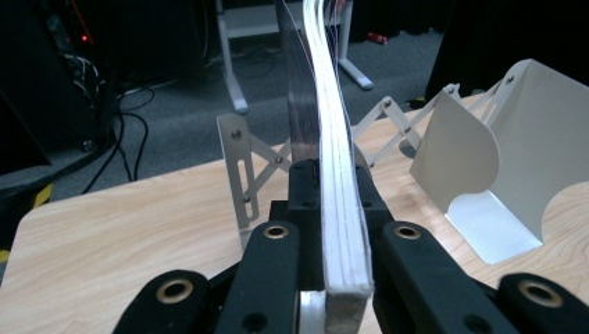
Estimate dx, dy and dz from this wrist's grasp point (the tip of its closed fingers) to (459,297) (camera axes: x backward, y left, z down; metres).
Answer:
(0.061, -0.019, 0.015)

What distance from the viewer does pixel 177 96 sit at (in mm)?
1713

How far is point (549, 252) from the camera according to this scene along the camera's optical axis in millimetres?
353

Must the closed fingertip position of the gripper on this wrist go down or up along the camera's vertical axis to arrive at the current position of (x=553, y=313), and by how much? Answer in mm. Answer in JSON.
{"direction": "down", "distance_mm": 17}

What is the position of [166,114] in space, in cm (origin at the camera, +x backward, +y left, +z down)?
(-159.5, 68.4, -28.0)

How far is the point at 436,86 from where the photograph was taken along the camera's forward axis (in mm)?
1498

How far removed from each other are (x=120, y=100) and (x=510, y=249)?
186.4cm

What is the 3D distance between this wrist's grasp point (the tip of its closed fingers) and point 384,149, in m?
0.27

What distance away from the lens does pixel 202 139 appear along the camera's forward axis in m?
1.46

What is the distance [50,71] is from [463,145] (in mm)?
1427

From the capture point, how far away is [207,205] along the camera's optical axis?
1.303 feet

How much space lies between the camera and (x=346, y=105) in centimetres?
169.5

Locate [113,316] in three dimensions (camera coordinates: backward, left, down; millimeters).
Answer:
(-301, 183, 150)

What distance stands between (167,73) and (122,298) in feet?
5.23

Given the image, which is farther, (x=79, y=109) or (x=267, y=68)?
(x=267, y=68)

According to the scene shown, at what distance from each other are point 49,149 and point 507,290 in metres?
1.74

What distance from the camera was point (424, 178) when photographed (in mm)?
387

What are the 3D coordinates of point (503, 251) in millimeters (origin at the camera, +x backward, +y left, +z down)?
(-353, -246, 99)

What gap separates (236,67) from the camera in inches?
76.64

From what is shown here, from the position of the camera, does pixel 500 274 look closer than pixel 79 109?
Yes

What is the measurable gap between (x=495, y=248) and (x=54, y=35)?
1.77m

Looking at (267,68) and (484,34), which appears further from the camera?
(267,68)

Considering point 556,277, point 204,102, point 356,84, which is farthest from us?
point 356,84

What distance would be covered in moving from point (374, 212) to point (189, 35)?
1595mm

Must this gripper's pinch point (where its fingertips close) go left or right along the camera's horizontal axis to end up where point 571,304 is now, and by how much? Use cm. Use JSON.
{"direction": "right", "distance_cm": 3.9}

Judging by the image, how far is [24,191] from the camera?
46.80 inches

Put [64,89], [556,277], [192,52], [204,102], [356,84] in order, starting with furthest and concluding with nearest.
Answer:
[356,84] > [204,102] > [192,52] > [64,89] > [556,277]
